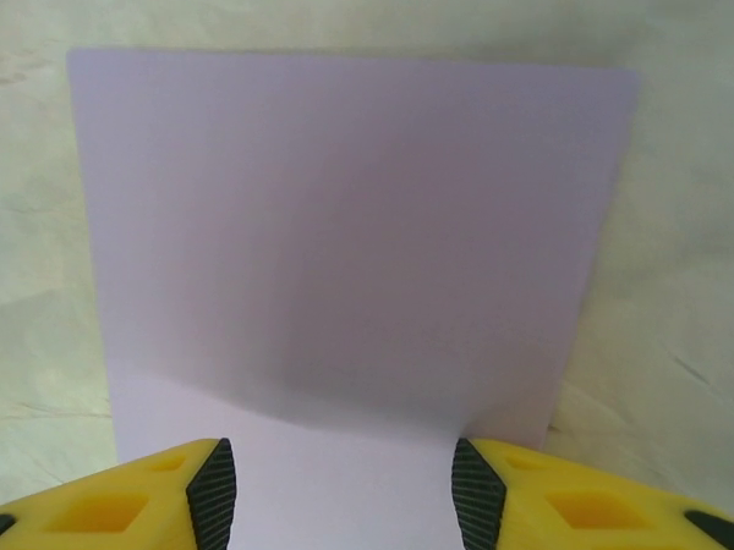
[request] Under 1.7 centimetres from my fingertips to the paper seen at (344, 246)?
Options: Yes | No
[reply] No
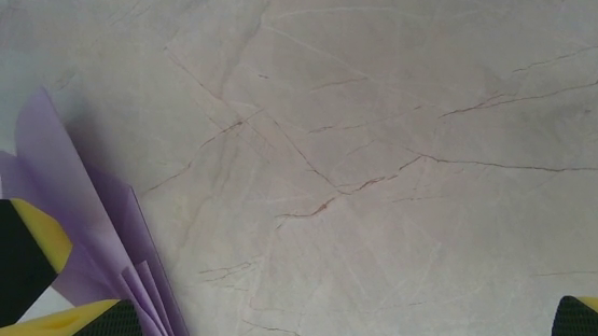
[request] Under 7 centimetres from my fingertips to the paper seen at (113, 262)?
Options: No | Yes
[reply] No
